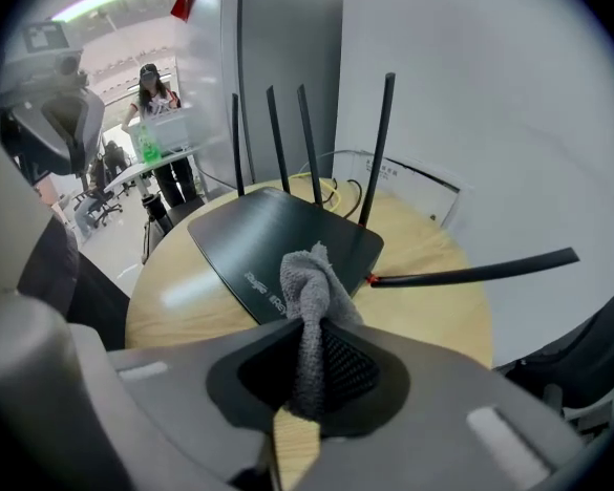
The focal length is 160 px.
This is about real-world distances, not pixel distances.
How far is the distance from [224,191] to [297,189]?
0.34m

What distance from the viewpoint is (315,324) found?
0.310ft

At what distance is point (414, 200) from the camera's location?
1.074 feet

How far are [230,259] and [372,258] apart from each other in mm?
154

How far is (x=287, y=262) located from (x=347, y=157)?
466mm

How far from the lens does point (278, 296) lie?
0.13m

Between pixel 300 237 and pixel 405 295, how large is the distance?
14.8cm

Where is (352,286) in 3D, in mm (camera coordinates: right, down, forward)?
(41, 38, 138)

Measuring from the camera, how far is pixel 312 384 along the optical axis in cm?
7.9

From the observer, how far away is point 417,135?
0.27 meters

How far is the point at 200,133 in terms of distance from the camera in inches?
18.04

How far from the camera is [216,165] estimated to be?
48.5cm

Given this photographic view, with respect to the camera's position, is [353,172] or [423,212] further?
[353,172]

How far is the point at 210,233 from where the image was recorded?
19.6 cm

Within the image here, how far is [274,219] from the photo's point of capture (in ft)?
0.70

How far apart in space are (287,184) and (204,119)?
1.435 feet

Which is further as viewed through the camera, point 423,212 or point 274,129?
point 423,212

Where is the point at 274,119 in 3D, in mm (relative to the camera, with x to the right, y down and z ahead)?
(-53, -205, 215)

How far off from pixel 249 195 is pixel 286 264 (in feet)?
0.66

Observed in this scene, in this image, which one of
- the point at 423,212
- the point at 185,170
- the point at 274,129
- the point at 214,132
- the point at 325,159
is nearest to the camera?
the point at 274,129

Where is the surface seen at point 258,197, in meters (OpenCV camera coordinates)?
(-0.083, -0.082, 0.261)

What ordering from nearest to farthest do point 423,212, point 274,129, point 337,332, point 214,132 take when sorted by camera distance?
point 337,332, point 274,129, point 423,212, point 214,132

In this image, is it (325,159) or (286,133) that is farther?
(325,159)
